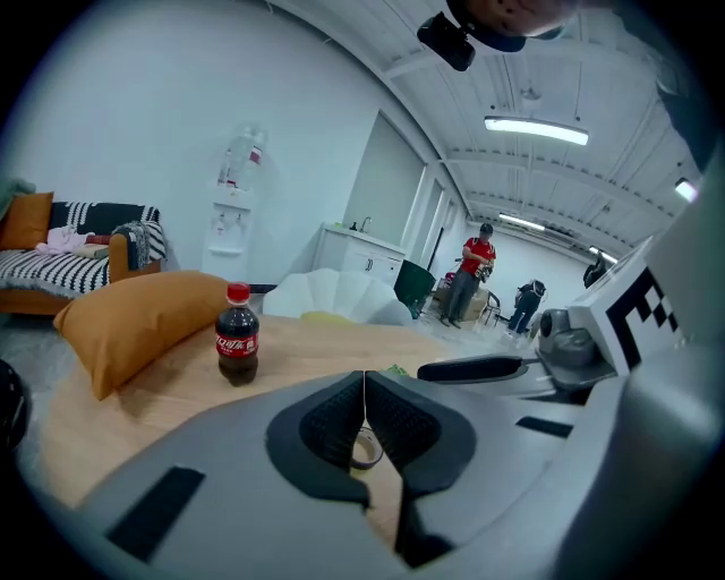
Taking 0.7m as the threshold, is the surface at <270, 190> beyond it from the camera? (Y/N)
Y.
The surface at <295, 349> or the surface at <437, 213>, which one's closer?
surface at <295, 349>
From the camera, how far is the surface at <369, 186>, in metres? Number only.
1.99
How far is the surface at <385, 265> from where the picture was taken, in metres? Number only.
1.90
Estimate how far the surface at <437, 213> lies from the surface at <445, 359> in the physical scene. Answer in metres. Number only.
3.82
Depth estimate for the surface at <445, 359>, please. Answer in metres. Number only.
0.48
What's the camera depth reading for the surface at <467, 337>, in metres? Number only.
2.14
